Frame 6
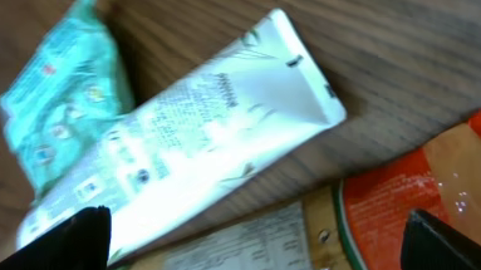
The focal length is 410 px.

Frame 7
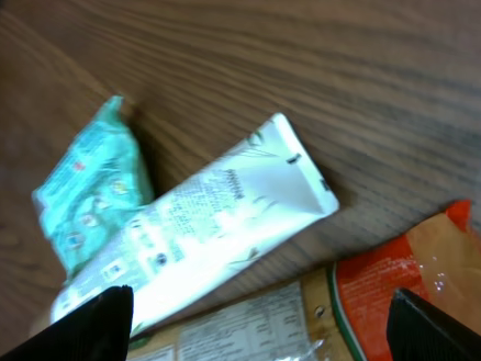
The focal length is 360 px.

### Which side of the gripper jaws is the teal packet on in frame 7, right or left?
left

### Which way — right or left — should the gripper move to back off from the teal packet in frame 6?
right

